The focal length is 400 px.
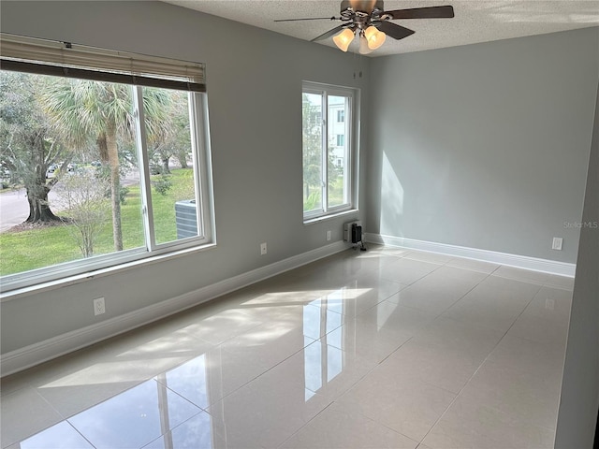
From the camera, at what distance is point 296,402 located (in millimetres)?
2215

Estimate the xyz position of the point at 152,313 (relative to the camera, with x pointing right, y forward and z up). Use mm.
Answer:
(-1197, 3215, -726)

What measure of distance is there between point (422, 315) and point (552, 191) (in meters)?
2.14

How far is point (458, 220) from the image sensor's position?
15.8 ft

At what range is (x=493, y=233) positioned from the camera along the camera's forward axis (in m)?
4.59

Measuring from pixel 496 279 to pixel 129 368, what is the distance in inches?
139

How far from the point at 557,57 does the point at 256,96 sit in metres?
3.00

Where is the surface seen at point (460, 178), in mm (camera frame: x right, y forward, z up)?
(1918, 4703, 550)

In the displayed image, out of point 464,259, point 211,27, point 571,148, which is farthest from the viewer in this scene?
point 464,259

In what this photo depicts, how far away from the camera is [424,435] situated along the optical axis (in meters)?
1.97

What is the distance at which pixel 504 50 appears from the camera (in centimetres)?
420

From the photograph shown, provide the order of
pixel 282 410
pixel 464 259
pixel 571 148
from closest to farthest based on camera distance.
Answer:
pixel 282 410, pixel 571 148, pixel 464 259

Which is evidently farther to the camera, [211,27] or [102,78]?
[211,27]

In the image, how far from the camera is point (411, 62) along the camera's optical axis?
484 centimetres

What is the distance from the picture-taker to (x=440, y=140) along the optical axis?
477 centimetres

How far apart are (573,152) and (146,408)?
14.3ft

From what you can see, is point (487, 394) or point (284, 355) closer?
point (487, 394)

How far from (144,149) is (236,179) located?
891 millimetres

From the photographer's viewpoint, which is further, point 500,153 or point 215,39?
point 500,153

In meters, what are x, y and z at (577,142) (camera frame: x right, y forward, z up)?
(2.76, 3.93, 0.81)

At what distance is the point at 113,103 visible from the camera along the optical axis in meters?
2.92

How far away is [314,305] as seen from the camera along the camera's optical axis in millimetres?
3512

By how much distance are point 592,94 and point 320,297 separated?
3.26m
